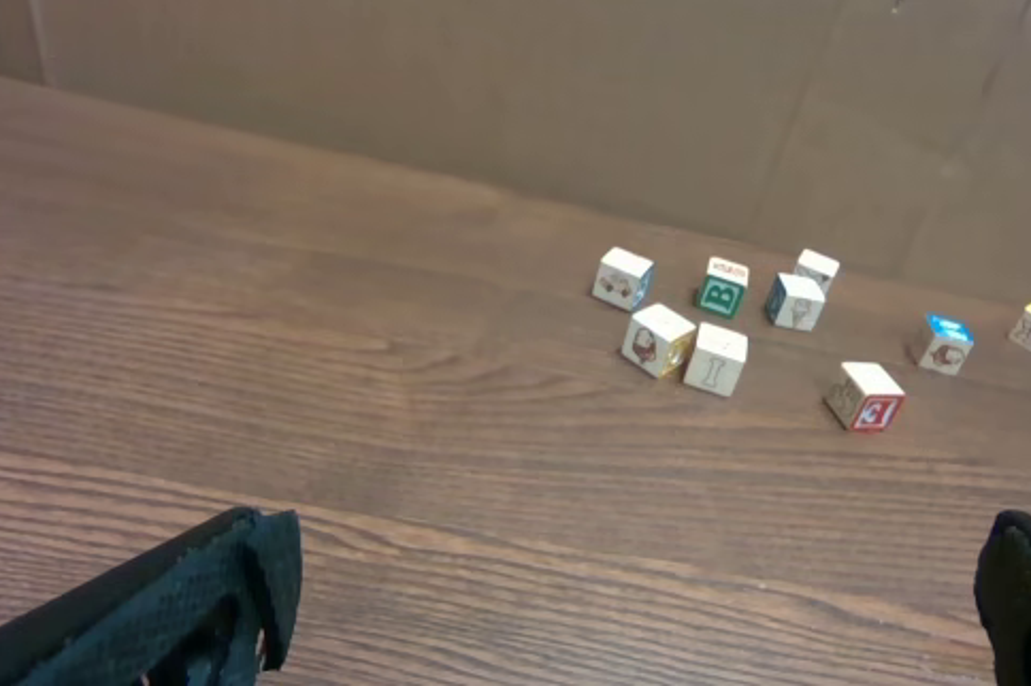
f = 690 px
Prompt: If the photo were rotated a quarter turn clockwise, would the pale hammer-printed wooden cube at column 723, row 346 end up nearer the top or bottom?
Response: Bottom.

Prompt: A puck slides from the pale hammer-printed wooden cube at column 723, row 346 horizontally toward the right border of the image. Will it go over the image's central vertical line?
Response: No.

